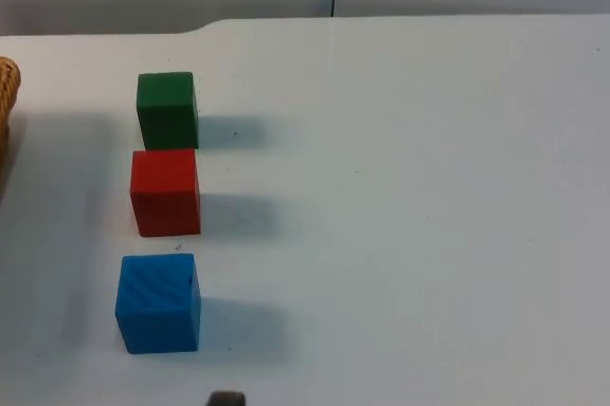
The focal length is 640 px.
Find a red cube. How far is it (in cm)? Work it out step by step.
Location: (163, 183)
Edges: (162, 151), (167, 235)
Apparent size = √((167 − 162)² + (235 − 151)²) = 84 px
Actual size ≈ 6.8 cm
Depth = focal length × actual size / apparent size = 640 × 6.8 / 84 = 51.8 cm
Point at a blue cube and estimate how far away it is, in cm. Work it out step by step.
Location: (159, 292)
Edges: (156, 255), (160, 352)
Apparent size = √((160 − 156)² + (352 − 255)²) = 97 px
Actual size ≈ 6.7 cm
Depth = focal length × actual size / apparent size = 640 × 6.7 / 97 = 44.2 cm
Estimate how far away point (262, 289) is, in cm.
48.9
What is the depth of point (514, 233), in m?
0.52
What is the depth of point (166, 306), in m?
0.42
